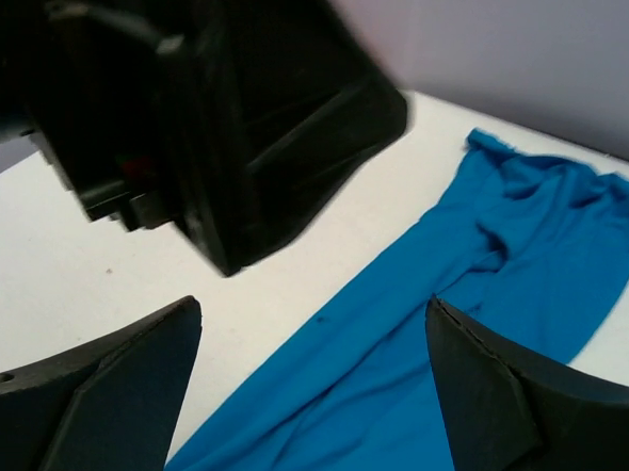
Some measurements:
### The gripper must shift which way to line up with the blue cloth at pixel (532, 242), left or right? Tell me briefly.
Right, I think.

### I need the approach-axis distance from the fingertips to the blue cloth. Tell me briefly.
It's 8.1 inches.

